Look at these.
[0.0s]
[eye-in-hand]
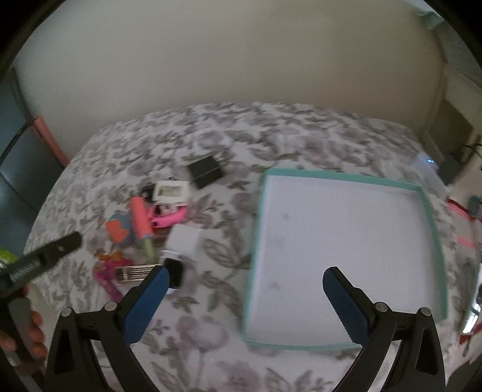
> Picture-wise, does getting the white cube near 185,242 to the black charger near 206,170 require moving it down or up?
up
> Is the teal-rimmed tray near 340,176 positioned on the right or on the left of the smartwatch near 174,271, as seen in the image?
right
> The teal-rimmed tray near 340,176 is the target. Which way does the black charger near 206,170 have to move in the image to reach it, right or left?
right
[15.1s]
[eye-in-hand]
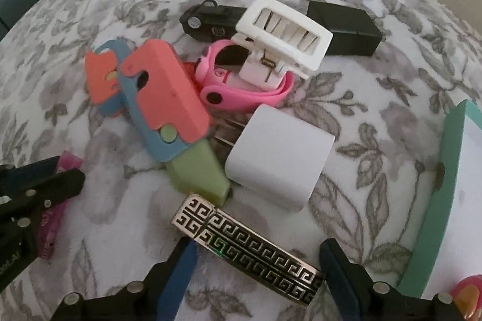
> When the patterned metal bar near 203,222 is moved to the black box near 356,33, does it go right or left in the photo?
right
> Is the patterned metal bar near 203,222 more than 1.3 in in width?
no
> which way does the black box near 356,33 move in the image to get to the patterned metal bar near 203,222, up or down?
down
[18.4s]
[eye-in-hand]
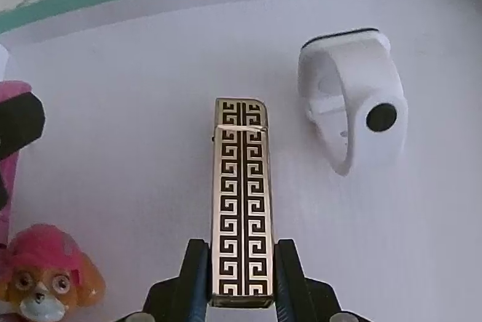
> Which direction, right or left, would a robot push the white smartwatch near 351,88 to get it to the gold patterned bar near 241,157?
left
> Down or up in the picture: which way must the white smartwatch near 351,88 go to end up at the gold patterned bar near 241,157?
down
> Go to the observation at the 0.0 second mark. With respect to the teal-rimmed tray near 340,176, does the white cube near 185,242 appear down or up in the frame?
down
